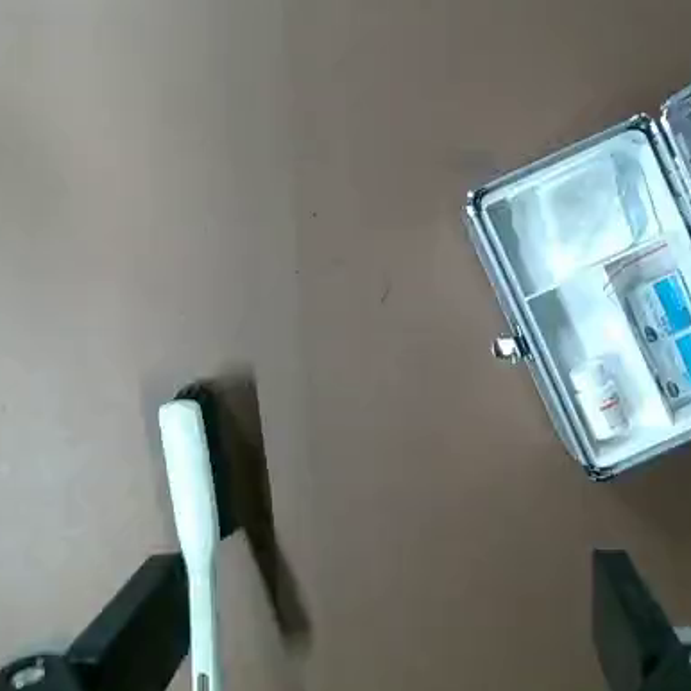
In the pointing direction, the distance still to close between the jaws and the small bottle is 39 centimeters.
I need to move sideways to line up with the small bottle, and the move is 14 centimeters right.
